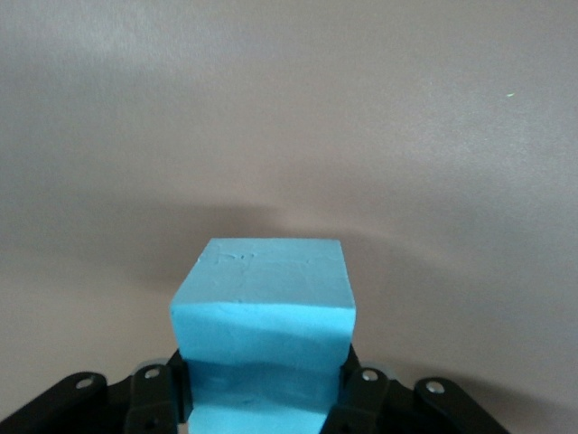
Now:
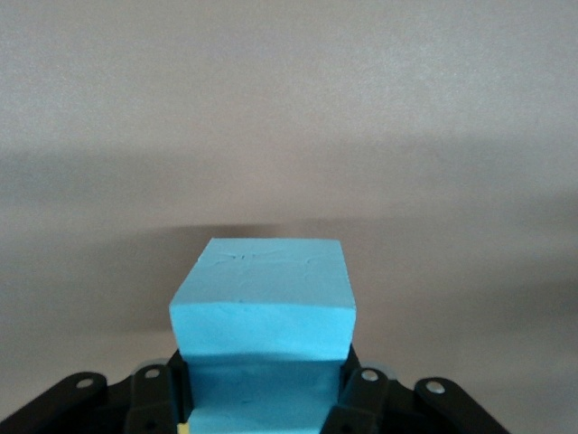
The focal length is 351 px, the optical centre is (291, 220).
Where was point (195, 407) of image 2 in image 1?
moved
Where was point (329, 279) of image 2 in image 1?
moved
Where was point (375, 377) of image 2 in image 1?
on the gripper
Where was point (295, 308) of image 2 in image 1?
moved
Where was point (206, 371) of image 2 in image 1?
moved
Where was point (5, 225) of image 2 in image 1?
[412, 293]
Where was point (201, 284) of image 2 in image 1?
moved
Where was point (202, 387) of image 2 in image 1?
moved
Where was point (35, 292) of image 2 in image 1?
[399, 348]
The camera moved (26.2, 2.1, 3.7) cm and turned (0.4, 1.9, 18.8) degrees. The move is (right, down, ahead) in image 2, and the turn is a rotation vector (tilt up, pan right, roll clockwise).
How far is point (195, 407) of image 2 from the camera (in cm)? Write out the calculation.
Same point in image 1: it moved, so can't triangulate
Depth by eye ~ 12.5 cm
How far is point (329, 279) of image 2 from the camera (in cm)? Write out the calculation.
Same point in image 1: it moved, so can't triangulate
Depth by eye ~ 12.7 cm
